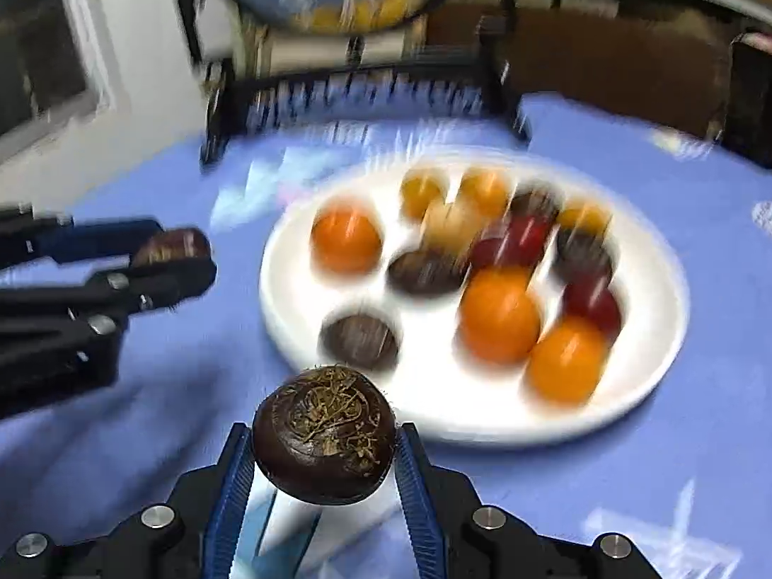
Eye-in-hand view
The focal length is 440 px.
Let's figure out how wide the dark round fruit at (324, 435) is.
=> 3.9 cm.
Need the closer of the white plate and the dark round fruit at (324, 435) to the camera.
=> The dark round fruit.
